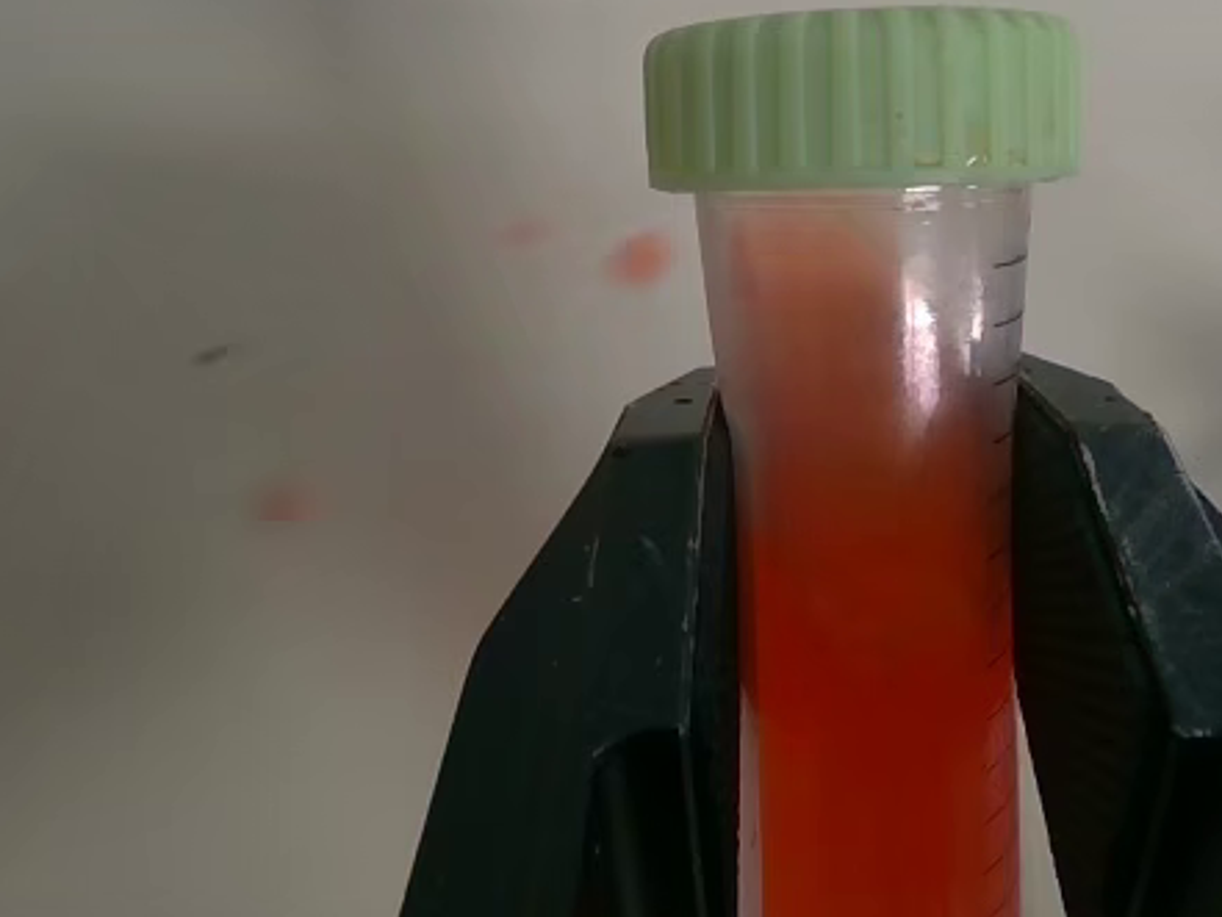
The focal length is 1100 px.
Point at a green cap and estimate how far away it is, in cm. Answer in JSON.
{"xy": [843, 98], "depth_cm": 7.5}
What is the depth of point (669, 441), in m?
0.081
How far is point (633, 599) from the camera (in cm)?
6.6
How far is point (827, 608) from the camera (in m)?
0.083
